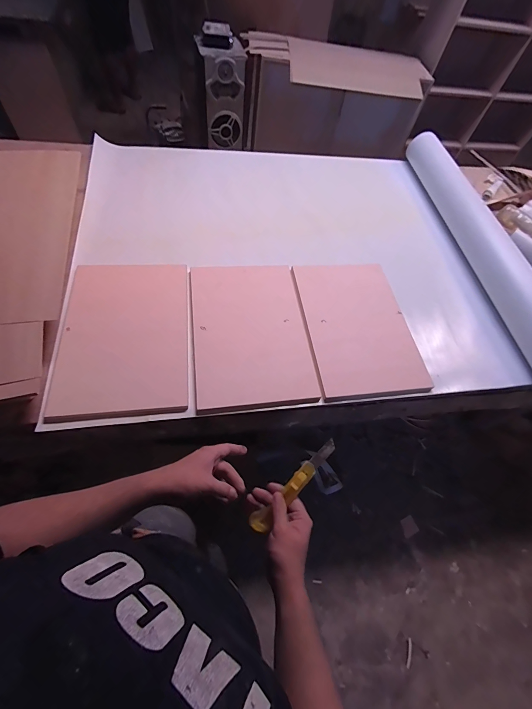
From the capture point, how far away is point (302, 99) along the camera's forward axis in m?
1.808

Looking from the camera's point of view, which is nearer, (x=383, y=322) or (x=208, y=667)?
(x=208, y=667)

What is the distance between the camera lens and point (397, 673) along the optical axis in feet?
3.899

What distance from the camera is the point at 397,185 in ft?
4.653

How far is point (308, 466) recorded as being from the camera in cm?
52.9

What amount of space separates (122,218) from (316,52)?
1530mm

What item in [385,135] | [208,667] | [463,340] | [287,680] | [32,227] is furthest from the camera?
[385,135]

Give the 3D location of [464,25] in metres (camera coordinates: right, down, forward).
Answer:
(1.081, -1.797, 1.691)

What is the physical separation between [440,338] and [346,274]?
37.9 centimetres

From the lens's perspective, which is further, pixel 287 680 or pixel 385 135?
pixel 385 135

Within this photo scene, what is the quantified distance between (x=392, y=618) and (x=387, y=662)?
0.140m

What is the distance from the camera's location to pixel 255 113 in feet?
6.676

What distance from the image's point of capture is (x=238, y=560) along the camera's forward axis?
41.71 inches

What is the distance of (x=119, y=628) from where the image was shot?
0.701 feet

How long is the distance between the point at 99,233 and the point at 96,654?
1.164m

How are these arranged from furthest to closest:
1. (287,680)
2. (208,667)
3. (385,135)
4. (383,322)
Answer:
(385,135), (383,322), (287,680), (208,667)

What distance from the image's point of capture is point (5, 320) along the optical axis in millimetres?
739

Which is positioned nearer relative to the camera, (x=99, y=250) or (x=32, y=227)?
(x=32, y=227)

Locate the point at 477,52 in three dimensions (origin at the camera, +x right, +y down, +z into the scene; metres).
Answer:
(1.255, -1.792, 1.841)

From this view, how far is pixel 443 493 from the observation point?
1521 mm

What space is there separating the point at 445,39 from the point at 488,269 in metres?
1.560

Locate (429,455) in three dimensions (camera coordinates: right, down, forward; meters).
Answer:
(0.842, 0.522, 1.594)

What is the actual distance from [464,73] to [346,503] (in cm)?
265.7
